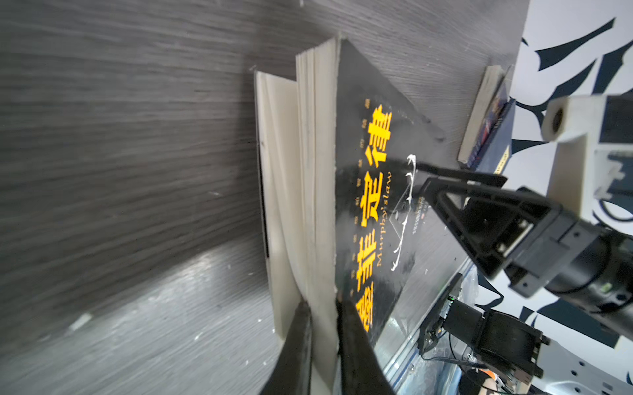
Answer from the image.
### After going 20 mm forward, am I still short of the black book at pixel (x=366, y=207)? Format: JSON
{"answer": true}

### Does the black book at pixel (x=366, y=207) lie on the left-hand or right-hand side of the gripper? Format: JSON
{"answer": "right"}

